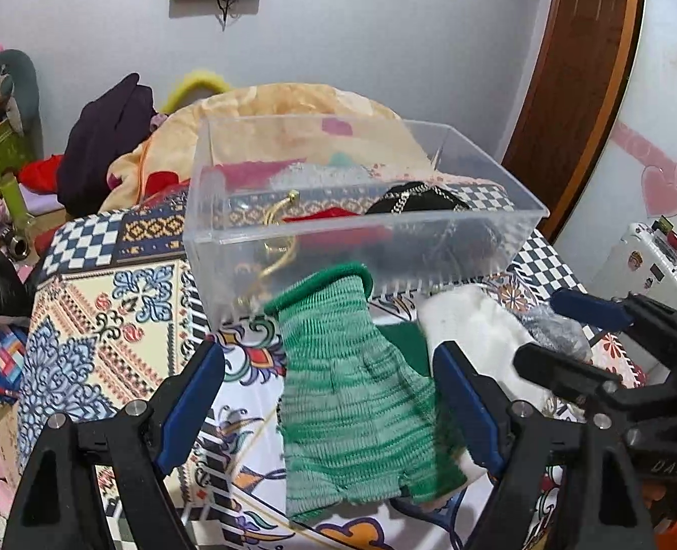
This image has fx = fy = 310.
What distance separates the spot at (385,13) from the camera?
Somewhere near 1160 millimeters.
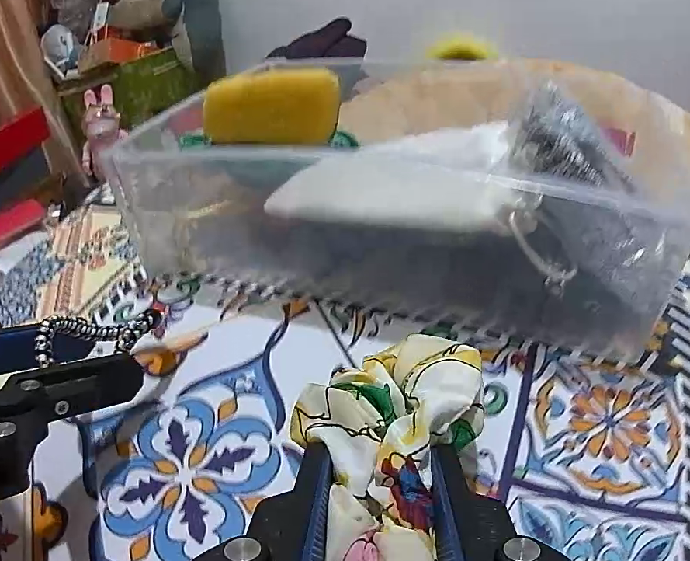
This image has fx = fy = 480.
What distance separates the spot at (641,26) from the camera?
Somewhere near 1126 millimeters.
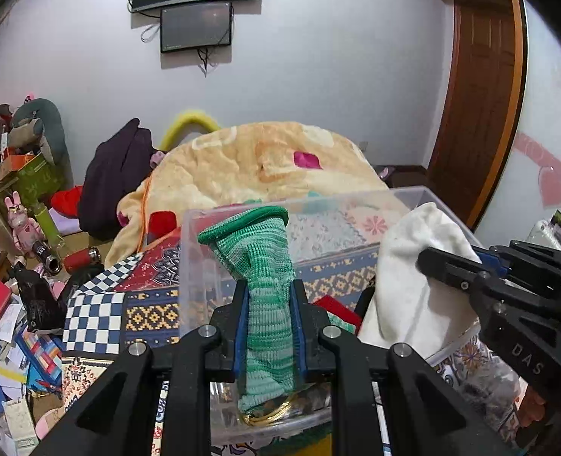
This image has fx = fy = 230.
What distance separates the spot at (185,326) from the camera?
Somewhere near 104 millimeters.
